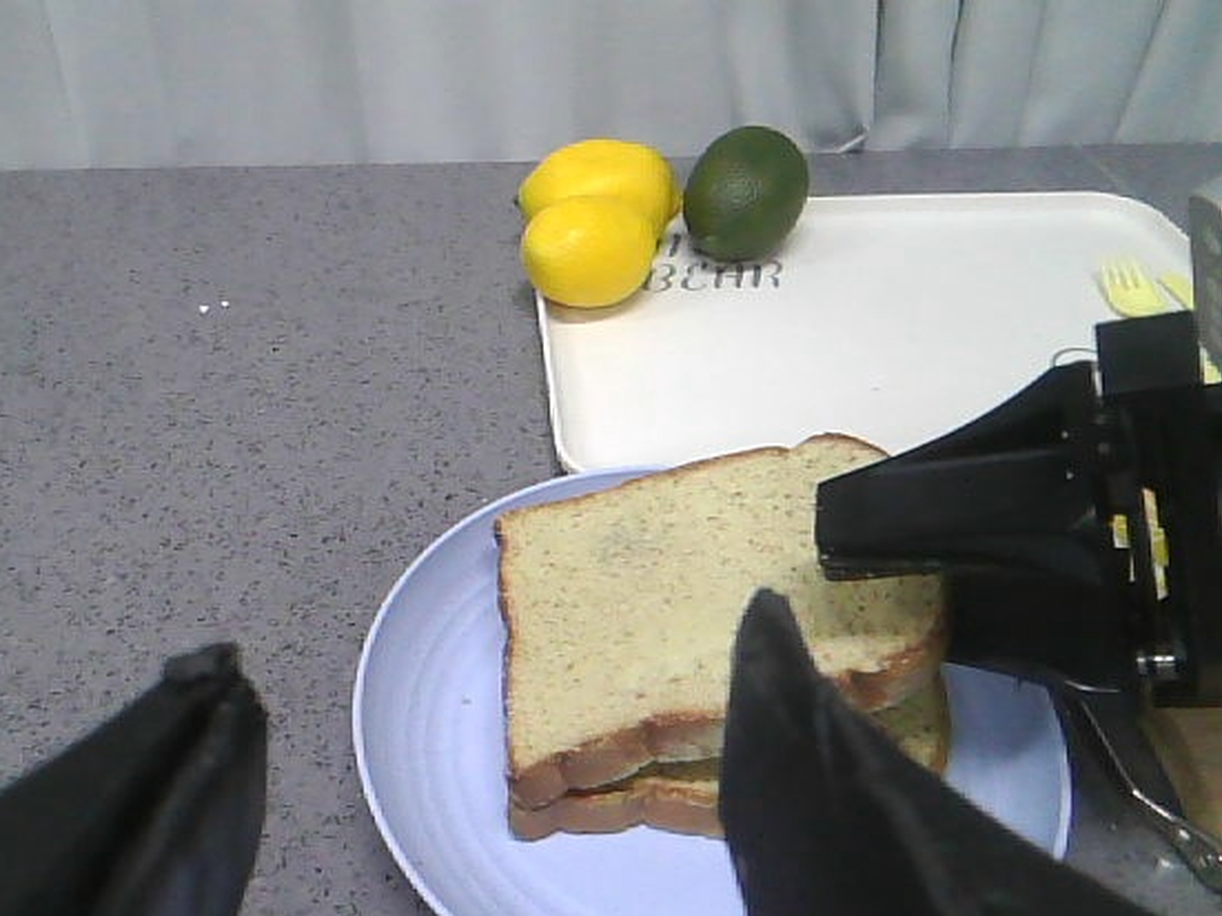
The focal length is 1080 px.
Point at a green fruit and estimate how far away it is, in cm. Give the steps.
Pixel: (748, 187)
Opposite edges: (712, 260), (776, 131)
Size in the image = sqrt((776 - 712)^2 + (260 - 131)^2) = 144 px
Physical size ≈ 7.7 cm
Distance = focal length * physical size / size in the image = 1080 * 7.7 / 144 = 57.8 cm
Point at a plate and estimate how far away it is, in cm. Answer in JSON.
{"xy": [451, 735], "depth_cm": 36.7}
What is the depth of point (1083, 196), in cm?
67.0
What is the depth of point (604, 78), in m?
0.709
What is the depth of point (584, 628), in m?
0.345
